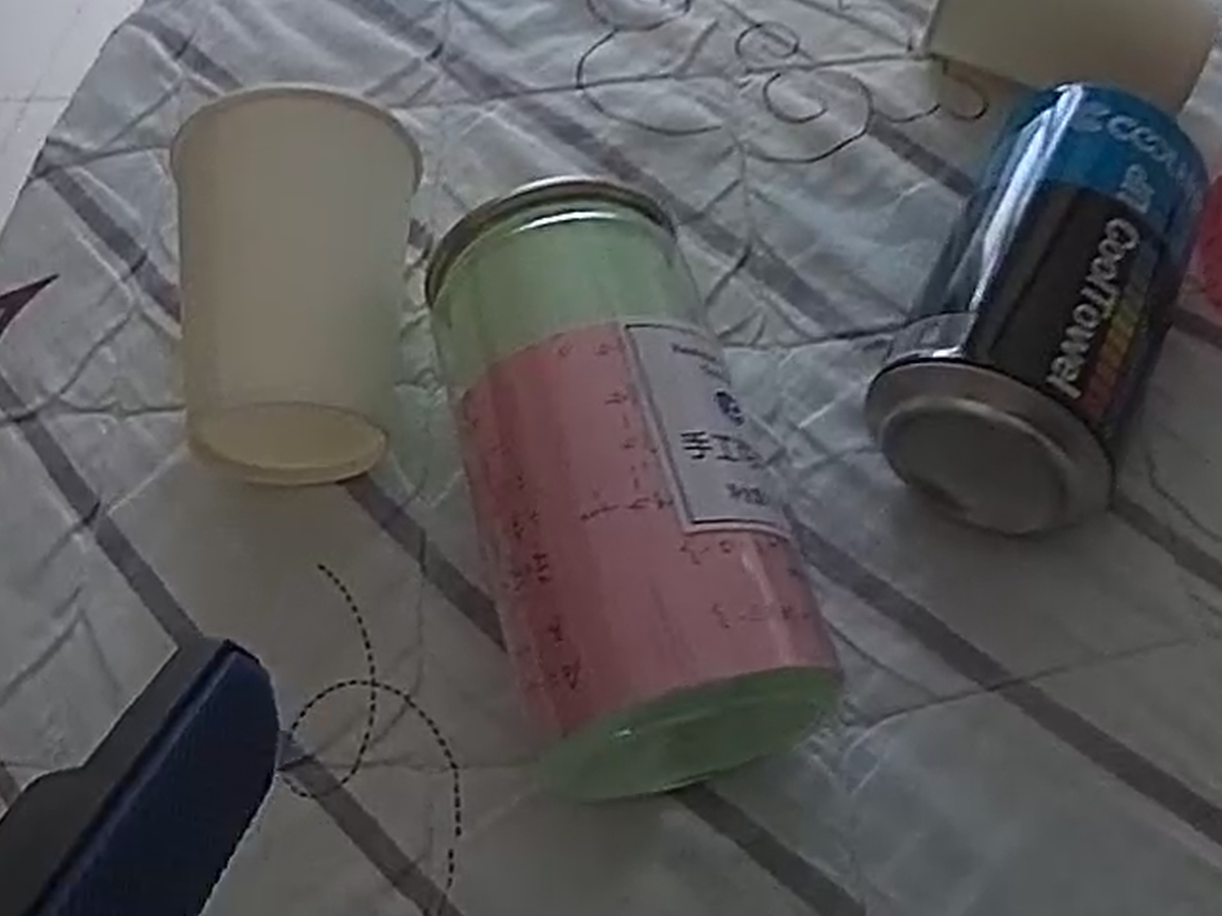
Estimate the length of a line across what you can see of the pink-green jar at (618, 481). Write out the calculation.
Actual span: about 6.5 cm
Opposite edges: (477, 527), (763, 436)
Apparent span = sqrt((763 - 477)^2 + (527 - 436)^2) = 300 px
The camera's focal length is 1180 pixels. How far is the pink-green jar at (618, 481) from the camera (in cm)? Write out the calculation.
Distance = focal length * actual span / apparent span = 1180 * 6.5 / 300 = 25.6 cm
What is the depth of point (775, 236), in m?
0.36
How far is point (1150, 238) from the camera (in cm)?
28.9
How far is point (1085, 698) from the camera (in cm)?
27.2
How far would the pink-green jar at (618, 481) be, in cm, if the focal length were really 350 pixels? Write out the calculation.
Distance = focal length * actual span / apparent span = 350 * 6.5 / 300 = 7.6 cm
